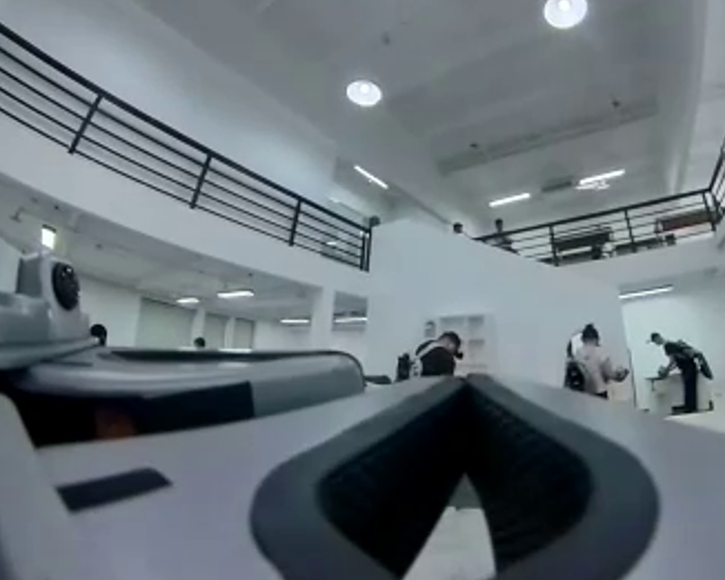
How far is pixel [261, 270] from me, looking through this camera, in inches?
170.2

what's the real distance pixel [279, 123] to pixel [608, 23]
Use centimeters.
519.8

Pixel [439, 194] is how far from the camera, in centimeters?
688.6

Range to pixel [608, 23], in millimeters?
2671

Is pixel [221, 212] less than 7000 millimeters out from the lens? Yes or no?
Yes.

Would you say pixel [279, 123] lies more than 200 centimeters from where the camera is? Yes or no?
Yes.

